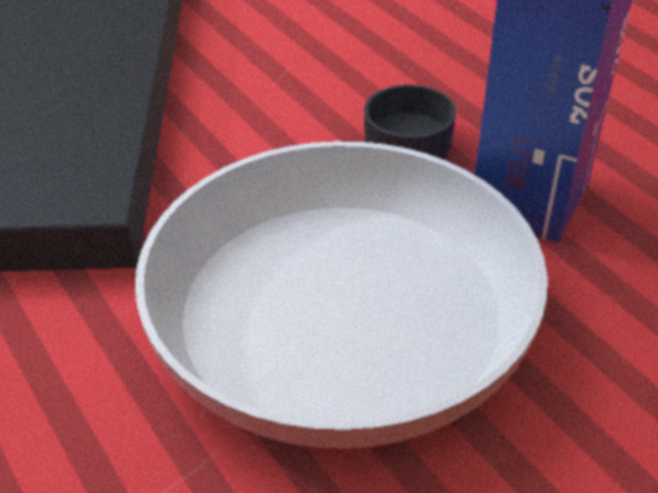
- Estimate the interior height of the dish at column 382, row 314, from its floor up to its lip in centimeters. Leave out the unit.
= 2
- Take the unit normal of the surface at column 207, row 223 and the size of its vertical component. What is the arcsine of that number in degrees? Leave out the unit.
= 30
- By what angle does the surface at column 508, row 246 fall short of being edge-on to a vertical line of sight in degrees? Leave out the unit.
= 22
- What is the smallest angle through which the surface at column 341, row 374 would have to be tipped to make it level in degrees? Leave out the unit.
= 0
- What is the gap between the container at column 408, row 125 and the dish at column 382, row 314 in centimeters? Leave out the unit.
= 2
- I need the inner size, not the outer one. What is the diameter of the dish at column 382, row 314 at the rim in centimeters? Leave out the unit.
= 12
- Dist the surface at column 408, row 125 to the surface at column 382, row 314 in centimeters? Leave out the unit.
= 10
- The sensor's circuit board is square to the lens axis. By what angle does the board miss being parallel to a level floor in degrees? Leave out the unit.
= 47
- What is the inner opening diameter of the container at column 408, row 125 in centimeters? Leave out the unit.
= 3
